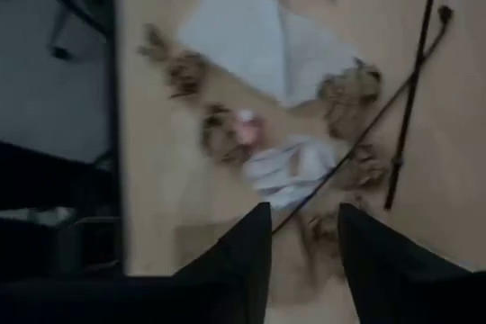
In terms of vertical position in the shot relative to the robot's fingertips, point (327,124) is further up.
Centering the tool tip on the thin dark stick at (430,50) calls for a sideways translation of 109 mm right.
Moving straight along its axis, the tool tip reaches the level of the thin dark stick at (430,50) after 143 mm.
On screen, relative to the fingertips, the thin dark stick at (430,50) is higher.
